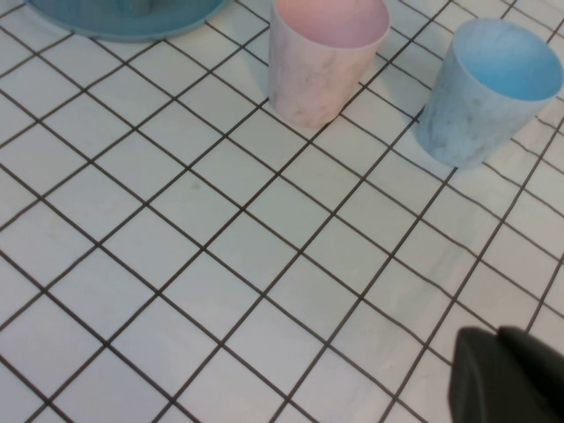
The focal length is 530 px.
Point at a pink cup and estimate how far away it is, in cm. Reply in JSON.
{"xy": [326, 68], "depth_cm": 34.3}
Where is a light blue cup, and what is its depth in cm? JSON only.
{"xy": [500, 74], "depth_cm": 39.4}
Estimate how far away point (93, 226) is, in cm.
33.1
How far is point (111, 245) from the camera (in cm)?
32.6
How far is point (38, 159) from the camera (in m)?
0.35
